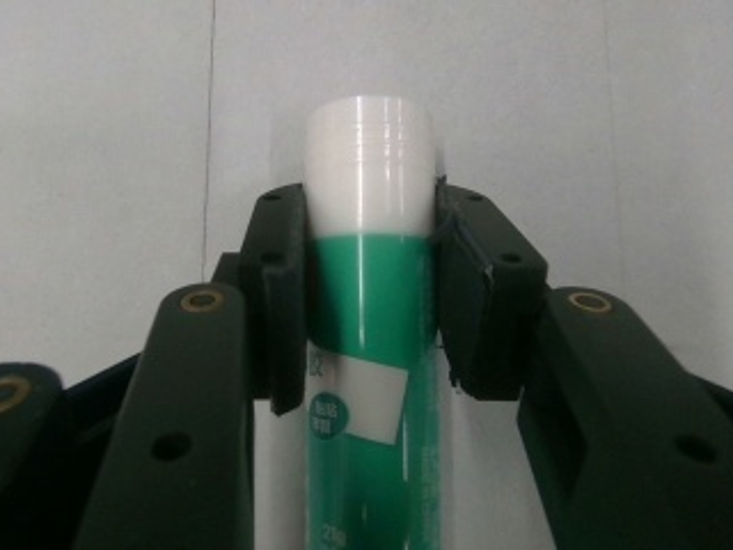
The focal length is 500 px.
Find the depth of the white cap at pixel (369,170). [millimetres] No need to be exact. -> Approx. 80 mm.
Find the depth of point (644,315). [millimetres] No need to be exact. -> Approx. 108 mm.
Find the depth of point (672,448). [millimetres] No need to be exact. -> Approx. 50 mm.
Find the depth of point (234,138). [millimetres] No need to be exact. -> Approx. 115 mm.
